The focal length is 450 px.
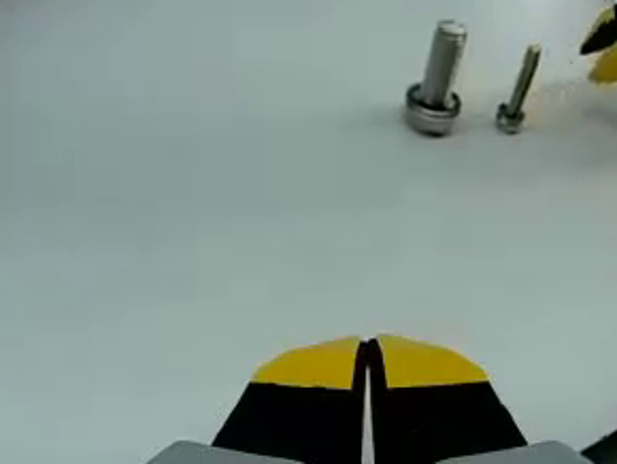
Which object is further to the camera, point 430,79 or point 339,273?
point 430,79

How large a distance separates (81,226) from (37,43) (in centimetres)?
22.6

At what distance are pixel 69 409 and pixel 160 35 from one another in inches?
11.46

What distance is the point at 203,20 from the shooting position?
350 mm

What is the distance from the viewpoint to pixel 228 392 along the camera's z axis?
167 millimetres

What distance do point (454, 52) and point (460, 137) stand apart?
59mm

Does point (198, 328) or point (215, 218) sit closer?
point (198, 328)

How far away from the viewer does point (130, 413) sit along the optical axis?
0.516 feet

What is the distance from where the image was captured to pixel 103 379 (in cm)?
16.4

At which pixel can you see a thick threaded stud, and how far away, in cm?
(441, 62), 23.7 cm

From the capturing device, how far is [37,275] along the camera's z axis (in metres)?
0.19

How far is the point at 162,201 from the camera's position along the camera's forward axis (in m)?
0.22

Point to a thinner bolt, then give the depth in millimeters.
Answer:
(520, 88), 249 millimeters

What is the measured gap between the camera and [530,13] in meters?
0.41

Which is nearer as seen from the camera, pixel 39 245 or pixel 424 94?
pixel 39 245

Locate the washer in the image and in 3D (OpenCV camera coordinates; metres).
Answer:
(432, 116), at (0.074, -0.068, 0.256)

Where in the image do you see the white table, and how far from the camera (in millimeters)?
[186,109], 271 millimeters

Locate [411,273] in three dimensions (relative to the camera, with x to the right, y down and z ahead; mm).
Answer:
(47, 20, 205)

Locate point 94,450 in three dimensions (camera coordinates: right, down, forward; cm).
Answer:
(-8.3, 8.7, 14.6)

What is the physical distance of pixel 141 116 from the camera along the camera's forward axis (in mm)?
265

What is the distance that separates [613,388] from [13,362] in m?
0.26
